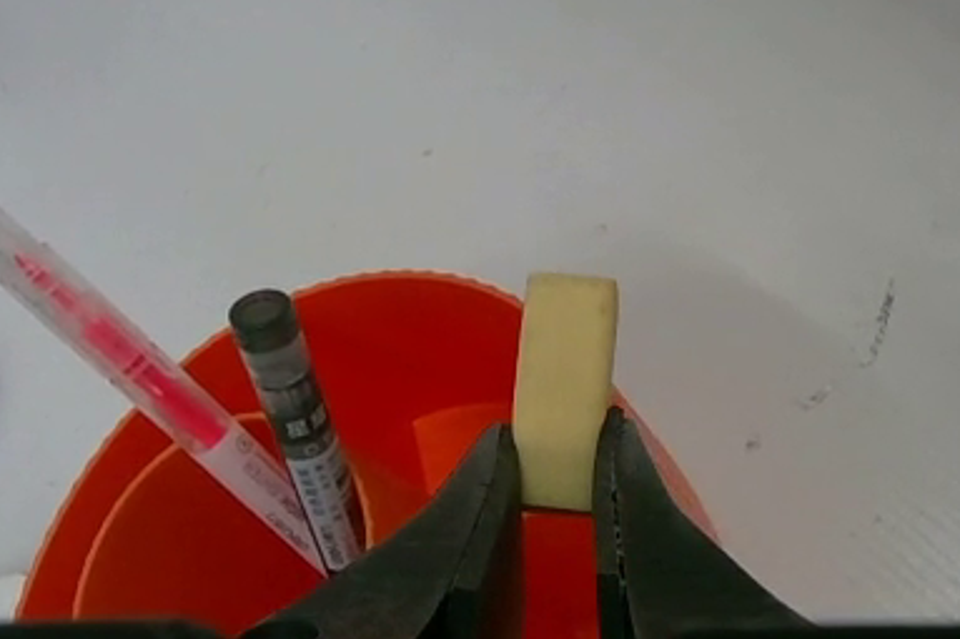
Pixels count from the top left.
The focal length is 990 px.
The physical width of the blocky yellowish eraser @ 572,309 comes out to 1.3 centimetres.
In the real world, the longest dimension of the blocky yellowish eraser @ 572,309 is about 3.2 centimetres.
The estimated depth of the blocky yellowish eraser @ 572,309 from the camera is 13.8 centimetres.
